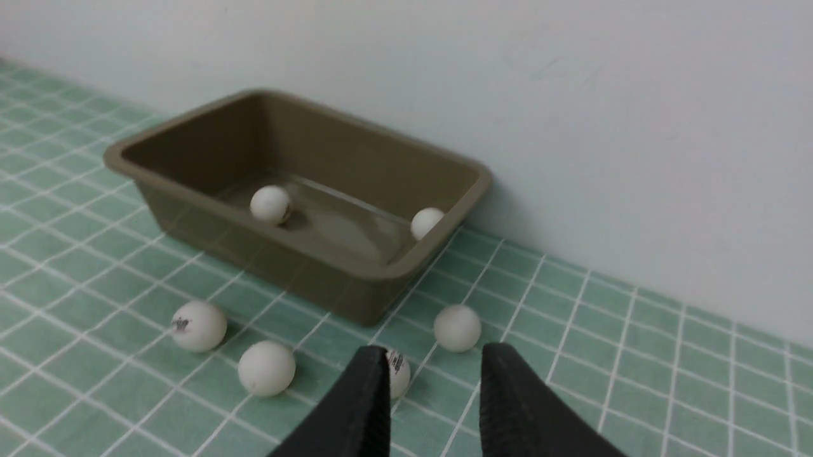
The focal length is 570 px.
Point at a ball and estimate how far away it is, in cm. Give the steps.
Location: (399, 373)
Endpoints: (397, 350), (402, 395)
Size in the image = sqrt((402 - 397)^2 + (395 - 350)^2) = 45 px
Actual size: about 3.3 cm
Distance = focal length * actual size / size in the image = 570 * 3.3 / 45 = 41.8 cm
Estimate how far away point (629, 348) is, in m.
0.522
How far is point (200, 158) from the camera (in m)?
0.617
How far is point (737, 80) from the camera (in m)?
0.465
